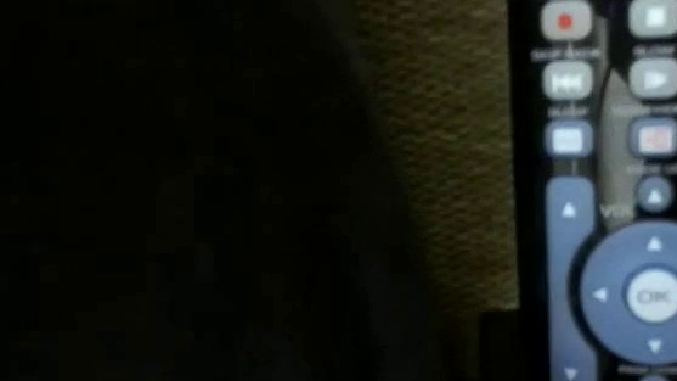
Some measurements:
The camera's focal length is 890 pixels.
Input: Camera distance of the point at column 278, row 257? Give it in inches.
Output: around 5.6 in
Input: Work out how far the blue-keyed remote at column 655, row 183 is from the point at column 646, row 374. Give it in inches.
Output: around 1.3 in
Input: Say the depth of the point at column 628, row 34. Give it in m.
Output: around 0.133 m
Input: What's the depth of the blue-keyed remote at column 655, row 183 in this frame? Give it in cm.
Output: around 13.5 cm
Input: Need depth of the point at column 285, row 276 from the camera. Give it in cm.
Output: around 14.4 cm
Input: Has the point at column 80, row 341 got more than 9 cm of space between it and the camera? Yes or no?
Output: yes
